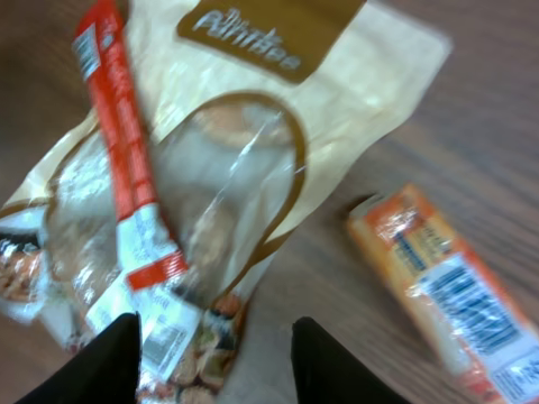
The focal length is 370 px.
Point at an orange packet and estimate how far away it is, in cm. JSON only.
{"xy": [482, 334], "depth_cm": 10.9}
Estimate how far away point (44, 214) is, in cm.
19.5
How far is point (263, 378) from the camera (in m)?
0.179
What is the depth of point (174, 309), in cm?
16.0
